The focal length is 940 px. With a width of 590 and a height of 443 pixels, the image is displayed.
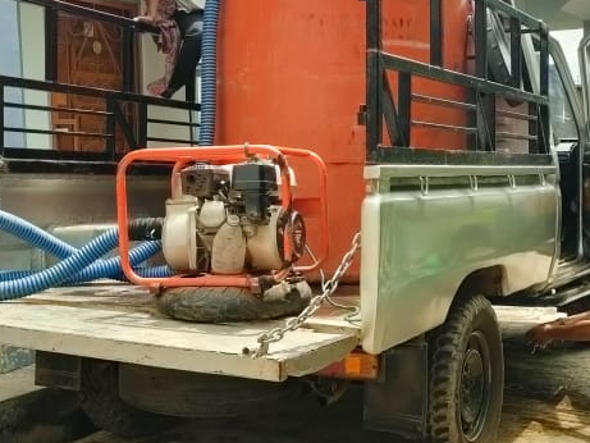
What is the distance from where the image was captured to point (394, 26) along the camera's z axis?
3.78 m

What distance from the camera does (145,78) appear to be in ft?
26.5

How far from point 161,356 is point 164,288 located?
568 millimetres

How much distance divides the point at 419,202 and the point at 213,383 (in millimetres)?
1060

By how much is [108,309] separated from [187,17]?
1991mm

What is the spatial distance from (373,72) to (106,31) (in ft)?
17.5

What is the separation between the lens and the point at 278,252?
3021 mm

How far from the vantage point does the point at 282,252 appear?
303 cm

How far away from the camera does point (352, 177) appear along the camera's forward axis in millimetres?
3685

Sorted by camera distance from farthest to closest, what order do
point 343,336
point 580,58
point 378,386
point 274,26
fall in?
point 580,58 > point 274,26 > point 378,386 > point 343,336

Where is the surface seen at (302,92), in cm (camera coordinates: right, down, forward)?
(3, -51, 372)

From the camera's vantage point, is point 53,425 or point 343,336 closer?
point 343,336

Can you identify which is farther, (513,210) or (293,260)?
(513,210)

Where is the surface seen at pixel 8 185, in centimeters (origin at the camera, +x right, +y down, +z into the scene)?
(-117, -15, 395)

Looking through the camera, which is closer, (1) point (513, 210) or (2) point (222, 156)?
(2) point (222, 156)

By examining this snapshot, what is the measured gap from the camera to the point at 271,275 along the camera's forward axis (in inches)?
119

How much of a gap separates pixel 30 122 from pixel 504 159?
382cm

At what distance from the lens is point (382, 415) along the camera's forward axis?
319cm

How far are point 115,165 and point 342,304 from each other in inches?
64.1

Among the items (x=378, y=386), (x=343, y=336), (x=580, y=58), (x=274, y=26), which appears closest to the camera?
(x=343, y=336)

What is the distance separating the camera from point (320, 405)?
4.30 m

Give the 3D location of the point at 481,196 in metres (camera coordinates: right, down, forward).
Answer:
(0.71, -0.09, 3.51)

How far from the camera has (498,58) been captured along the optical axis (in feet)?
13.9
